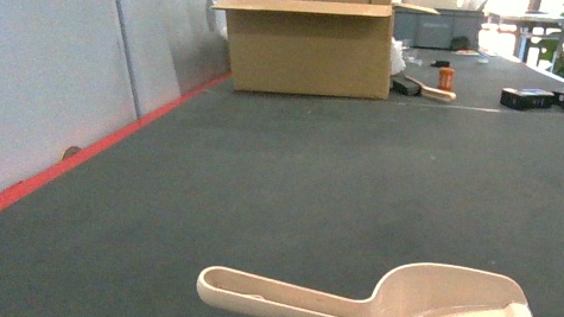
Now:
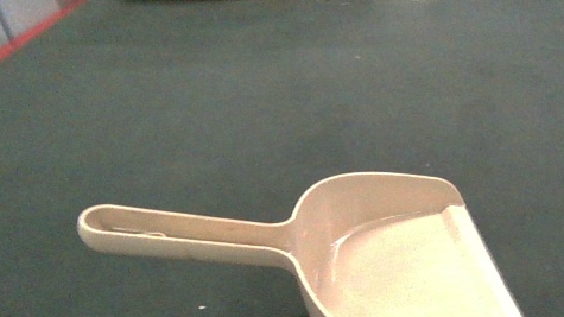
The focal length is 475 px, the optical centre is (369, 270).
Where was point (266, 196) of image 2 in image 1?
[343, 274]
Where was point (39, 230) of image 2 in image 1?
[146, 281]
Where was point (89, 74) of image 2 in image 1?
[198, 151]
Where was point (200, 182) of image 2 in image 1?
[285, 254]
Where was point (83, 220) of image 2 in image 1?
[202, 277]
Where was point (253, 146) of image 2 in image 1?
[334, 228]
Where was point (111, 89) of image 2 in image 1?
[215, 166]
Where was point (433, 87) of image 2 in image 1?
[503, 191]
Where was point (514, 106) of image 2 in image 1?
out of view
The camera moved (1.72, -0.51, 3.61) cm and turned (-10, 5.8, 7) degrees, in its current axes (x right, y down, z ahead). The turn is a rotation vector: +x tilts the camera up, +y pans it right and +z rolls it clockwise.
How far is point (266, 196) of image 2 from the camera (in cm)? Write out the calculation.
In image 1: (343, 274)
Lens distortion: small
Corrected for the turn = (343, 274) rotated by (10, -5.8, -7) degrees = (289, 196)
Shift in x = 289 - 266 = 23 px
Pixels from centre = 289 - 369 = -80 px
Depth = (focal length * move right - pixels from centre * move ahead) / shift = (475 * 1.72 - (-80) * 3.61) / 23 = (817 - (-288.8)) / 23 = 1105.8 / 23 = 48.1 cm
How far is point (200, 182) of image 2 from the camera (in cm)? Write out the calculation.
In image 1: (285, 254)
Lens distortion: small
Corrected for the turn = (285, 254) rotated by (10, -5.8, -7) degrees = (226, 182)
Shift in x = 226 - 200 = 26 px
Pixels from centre = 226 - 369 = -143 px
Depth = (focal length * move right - pixels from centre * move ahead) / shift = (475 * 1.72 - (-143) * 3.61) / 26 = (817 - (-516.23)) / 26 = 1333.23 / 26 = 51.3 cm
